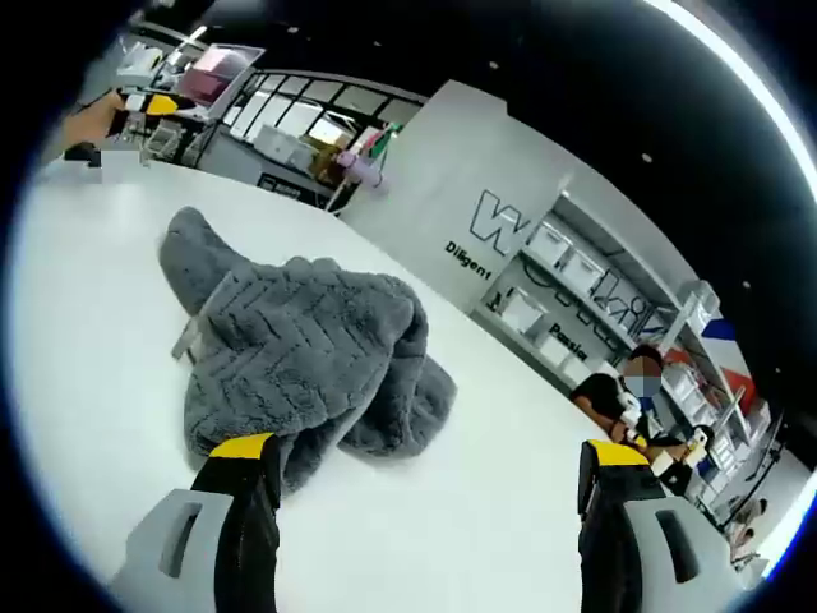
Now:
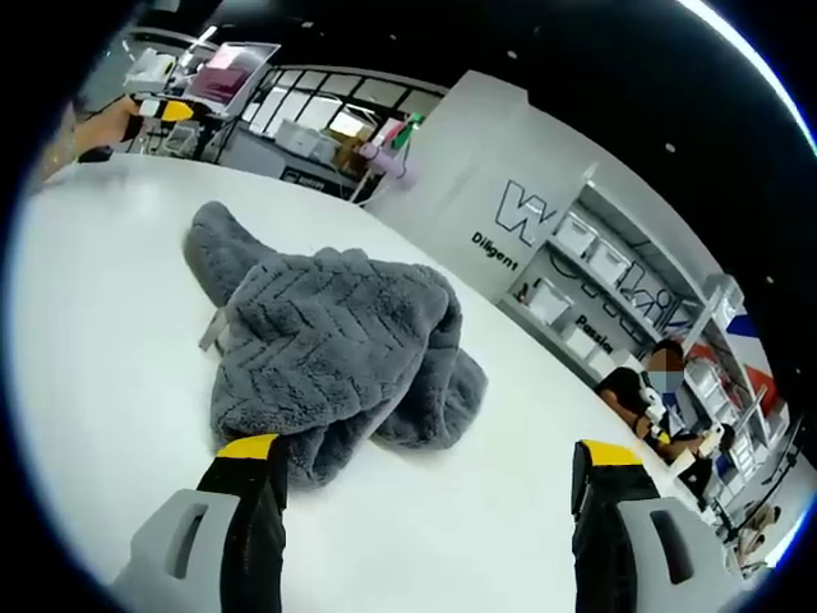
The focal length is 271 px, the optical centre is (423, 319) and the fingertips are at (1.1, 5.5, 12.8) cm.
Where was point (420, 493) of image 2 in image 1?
[389, 500]
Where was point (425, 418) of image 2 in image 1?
[391, 425]
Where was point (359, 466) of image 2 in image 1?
[328, 473]
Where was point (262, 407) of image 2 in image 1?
[234, 417]
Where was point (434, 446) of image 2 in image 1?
[401, 453]
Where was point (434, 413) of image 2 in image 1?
[400, 420]
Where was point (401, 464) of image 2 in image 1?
[369, 471]
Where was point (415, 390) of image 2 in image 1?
[381, 398]
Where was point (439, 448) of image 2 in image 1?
[407, 456]
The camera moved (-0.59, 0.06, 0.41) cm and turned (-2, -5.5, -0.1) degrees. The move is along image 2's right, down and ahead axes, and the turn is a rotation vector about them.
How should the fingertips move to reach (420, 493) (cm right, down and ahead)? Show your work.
Match in image 1: (389, 500)
Lens distortion: too large to triangulate
Depth by eye ≈ 15.5 cm
Right of the camera ≈ -0.2 cm
Down from the camera ≈ 11.8 cm
From the fingertips = (right, down, depth) - fingertips = (-0.2, 11.8, 15.5) - (1.1, 5.5, 12.8) = (-1.3, 6.3, 2.7) cm
Between the fingers? no
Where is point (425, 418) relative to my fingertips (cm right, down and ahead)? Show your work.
Match in image 1: (391, 425)
Lens distortion: small
With the camera's turn undone = (391, 425) rotated by (2, 5.5, 0.1) degrees = (417, 414)
Disparity in x = 417 - 425 = -8 px, too small to triangulate
Depth by eye ≈ 18.7 cm
Right of the camera ≈ 0.1 cm
Down from the camera ≈ 7.2 cm
From the fingertips = (right, down, depth) - fingertips = (0.1, 7.2, 18.7) - (1.1, 5.5, 12.8) = (-1.0, 1.7, 5.9) cm
Between the fingers? no
